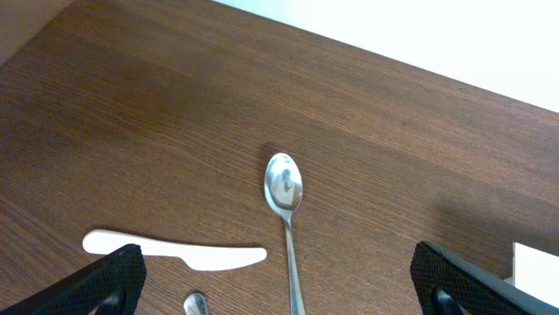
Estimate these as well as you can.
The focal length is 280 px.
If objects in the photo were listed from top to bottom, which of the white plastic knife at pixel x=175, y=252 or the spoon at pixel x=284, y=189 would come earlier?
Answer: the spoon
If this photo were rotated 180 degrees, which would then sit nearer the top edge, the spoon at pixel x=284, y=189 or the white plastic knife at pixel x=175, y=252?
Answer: the white plastic knife
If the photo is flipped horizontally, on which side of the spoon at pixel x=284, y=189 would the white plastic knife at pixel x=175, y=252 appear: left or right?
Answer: right
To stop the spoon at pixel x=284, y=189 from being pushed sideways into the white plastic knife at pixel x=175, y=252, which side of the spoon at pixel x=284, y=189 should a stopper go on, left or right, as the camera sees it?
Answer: left
